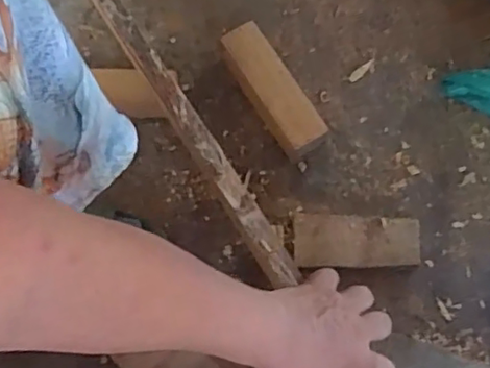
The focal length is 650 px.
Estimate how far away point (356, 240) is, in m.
0.582
